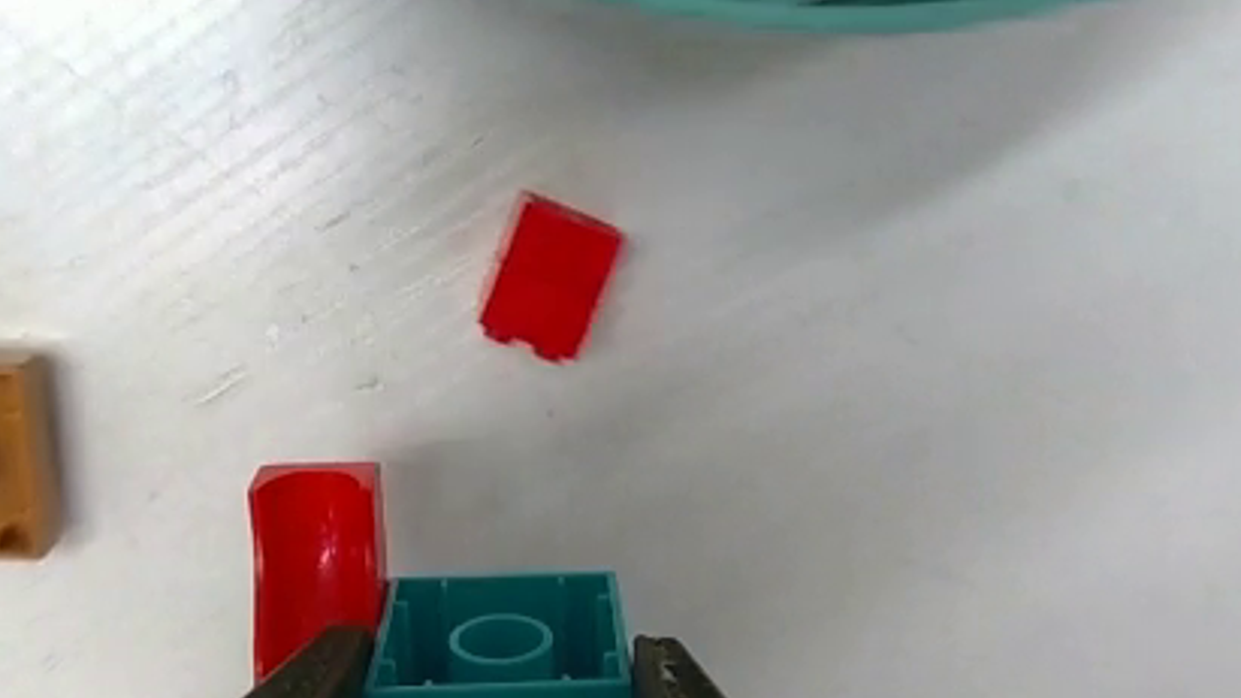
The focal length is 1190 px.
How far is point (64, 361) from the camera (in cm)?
18.9
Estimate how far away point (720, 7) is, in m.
0.087
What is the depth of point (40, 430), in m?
0.187
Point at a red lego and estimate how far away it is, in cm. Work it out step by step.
Location: (557, 258)
Opposite edges: (524, 341), (576, 212)
Size in the image = sqrt((576 - 524)^2 + (341 - 212)^2) = 139 px
Physical size ≈ 2.0 cm
Distance = focal length * physical size / size in the image = 1190 * 2.0 / 139 = 17.1 cm
